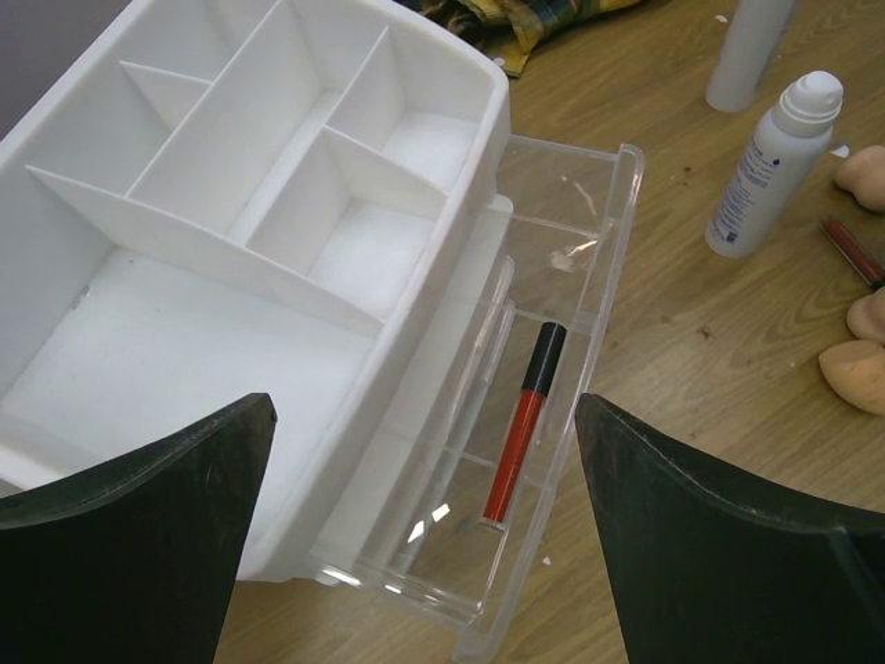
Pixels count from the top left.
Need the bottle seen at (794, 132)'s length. 152 millimeters
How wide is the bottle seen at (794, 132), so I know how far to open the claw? 44 millimeters
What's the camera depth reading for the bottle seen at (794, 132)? 330 millimeters
